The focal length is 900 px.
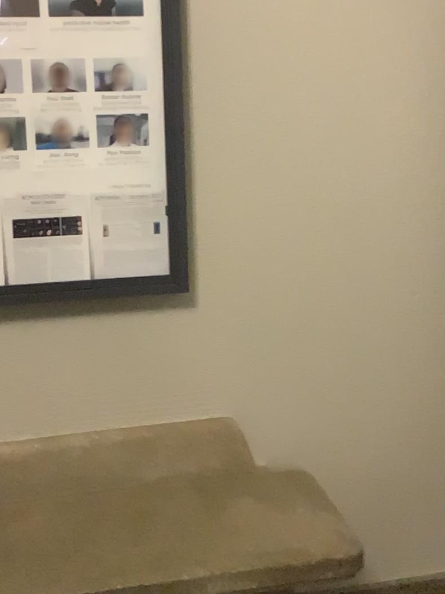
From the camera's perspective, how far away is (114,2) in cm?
228

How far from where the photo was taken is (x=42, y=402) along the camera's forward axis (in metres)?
2.46

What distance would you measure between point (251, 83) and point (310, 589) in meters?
1.28

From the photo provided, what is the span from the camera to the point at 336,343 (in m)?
2.59

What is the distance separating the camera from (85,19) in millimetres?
2274

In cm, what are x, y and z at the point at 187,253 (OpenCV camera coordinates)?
(-10, -12, 246)

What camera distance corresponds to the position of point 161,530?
2.23m

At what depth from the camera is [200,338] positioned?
2.52 m

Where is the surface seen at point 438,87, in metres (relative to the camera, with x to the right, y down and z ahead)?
(0.61, -0.59, 2.50)

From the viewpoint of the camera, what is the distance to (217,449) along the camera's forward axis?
8.32 ft

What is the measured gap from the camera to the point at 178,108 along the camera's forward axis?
7.80 ft

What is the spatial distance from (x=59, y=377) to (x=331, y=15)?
1.23 metres

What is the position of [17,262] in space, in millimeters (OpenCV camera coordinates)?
(-536, -92, 2359)

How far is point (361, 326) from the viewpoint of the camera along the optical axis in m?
2.60
